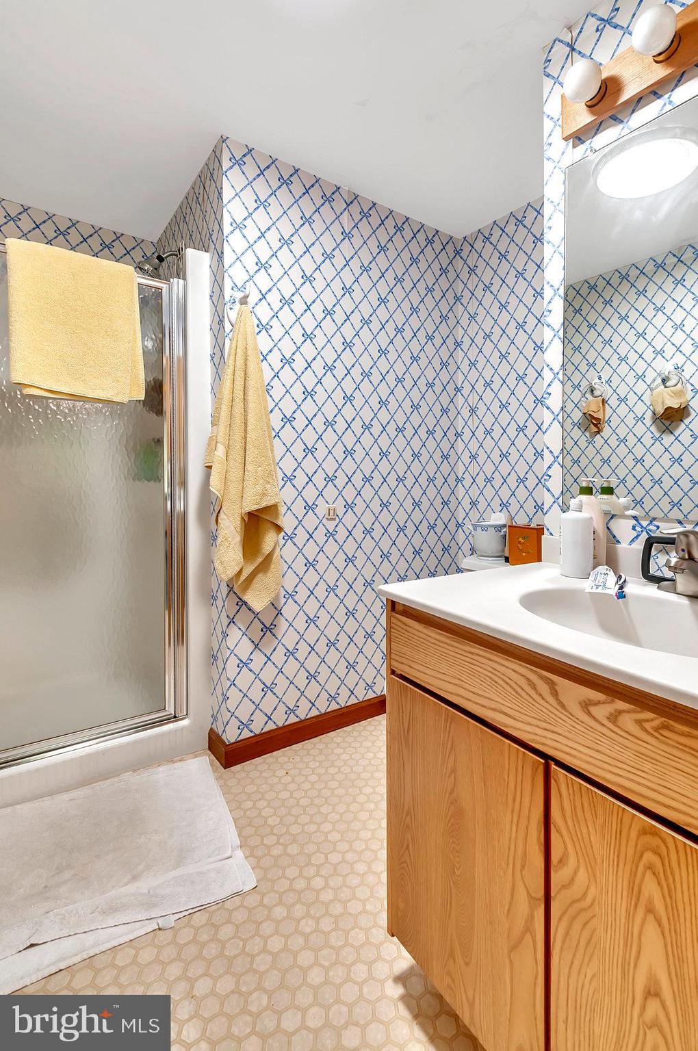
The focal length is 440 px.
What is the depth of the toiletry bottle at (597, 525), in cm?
107.0
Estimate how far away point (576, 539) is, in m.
0.991
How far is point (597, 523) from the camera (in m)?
1.039
